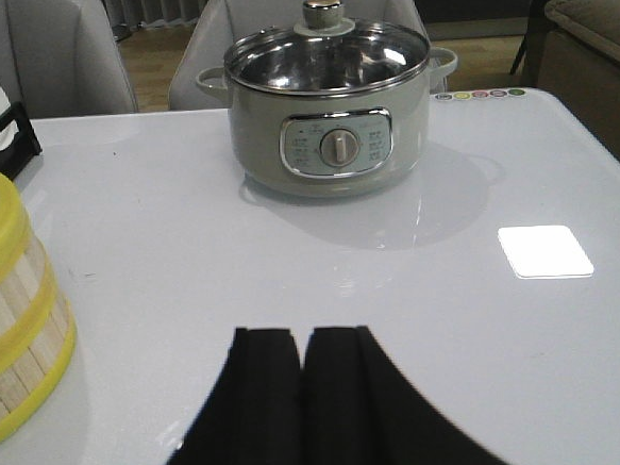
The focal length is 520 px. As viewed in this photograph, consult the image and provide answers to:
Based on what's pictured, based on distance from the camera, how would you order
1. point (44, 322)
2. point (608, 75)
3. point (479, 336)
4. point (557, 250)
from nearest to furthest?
point (44, 322) → point (479, 336) → point (557, 250) → point (608, 75)

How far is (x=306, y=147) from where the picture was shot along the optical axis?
544 millimetres

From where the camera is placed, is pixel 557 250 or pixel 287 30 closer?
pixel 557 250

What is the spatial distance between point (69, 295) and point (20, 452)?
16.5cm

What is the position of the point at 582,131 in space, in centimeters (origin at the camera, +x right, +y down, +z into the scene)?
(36.5, -13.6, 71.7)

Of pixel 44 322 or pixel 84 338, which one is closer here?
pixel 44 322

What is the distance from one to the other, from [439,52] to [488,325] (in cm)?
34.7

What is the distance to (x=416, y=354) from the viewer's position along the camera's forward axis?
16.90 inches

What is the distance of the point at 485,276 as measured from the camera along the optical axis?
1.651 ft

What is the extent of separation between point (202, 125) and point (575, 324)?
57.1 centimetres

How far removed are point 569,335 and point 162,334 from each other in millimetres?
347

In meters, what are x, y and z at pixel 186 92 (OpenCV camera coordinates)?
(-0.211, -0.240, 0.890)

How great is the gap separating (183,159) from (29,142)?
21.8 cm

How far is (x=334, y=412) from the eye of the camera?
0.291ft

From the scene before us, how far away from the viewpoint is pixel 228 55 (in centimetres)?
62.2

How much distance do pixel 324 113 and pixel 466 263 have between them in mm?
204

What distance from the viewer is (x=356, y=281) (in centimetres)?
50.3

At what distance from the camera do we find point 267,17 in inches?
36.94

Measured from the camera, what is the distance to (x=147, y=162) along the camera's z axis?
71.6 cm

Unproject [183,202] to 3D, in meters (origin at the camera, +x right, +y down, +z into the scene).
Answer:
(-0.154, -0.036, 0.633)

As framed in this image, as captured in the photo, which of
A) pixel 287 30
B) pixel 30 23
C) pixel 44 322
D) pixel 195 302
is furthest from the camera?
pixel 30 23

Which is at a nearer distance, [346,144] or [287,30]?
[346,144]

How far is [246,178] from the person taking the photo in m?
0.670
